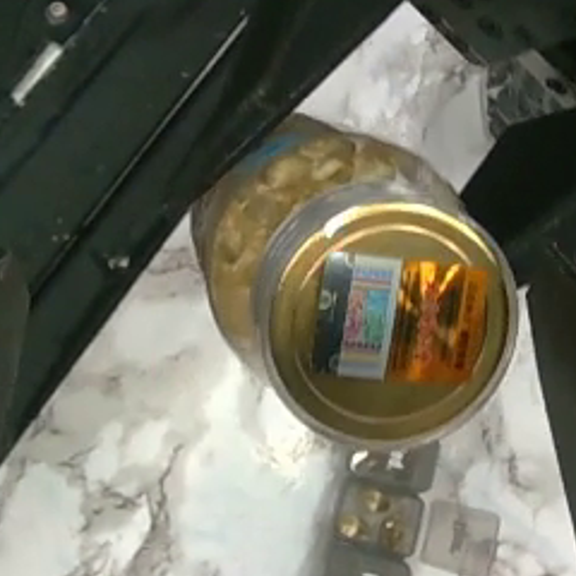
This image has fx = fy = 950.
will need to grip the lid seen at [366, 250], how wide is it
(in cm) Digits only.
3.9
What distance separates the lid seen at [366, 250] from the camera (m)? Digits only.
0.136
